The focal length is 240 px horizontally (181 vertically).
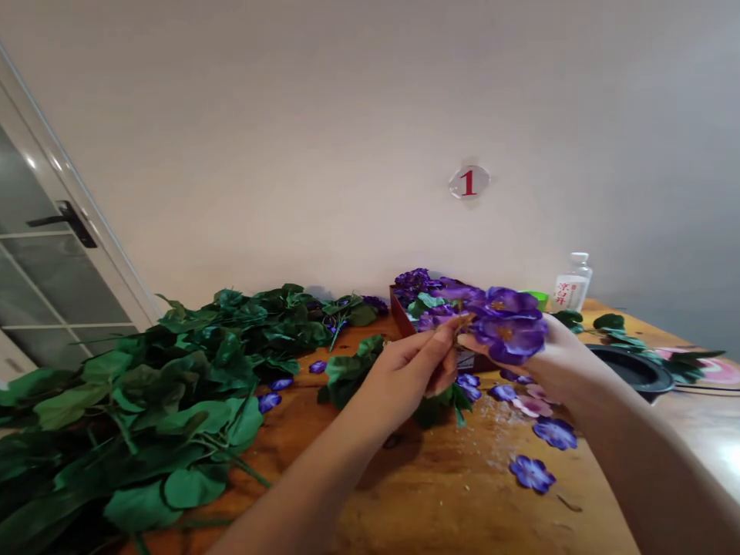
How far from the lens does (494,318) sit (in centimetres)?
15.7

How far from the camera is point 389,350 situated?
196mm

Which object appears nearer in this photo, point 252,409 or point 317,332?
point 252,409

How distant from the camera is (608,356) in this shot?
0.361 meters

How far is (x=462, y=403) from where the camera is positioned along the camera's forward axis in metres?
0.284

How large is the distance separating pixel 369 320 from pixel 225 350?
0.330 m

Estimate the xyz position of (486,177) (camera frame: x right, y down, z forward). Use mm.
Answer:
(294, -330, 593)

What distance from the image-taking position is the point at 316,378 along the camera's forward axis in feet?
1.563

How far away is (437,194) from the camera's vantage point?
0.622 meters

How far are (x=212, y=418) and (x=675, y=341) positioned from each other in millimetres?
895

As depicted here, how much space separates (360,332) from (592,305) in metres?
0.668

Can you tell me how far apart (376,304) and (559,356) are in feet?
1.827

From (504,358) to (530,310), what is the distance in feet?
0.145

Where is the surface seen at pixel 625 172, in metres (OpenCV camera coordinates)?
(0.637, -0.344, 0.575)

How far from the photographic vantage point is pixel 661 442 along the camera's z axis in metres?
0.140

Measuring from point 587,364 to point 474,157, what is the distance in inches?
24.90

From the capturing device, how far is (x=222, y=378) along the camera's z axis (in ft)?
1.261

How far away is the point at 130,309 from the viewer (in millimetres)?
883

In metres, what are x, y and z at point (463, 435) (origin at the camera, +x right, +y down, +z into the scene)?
(0.127, 0.284, 0.318)
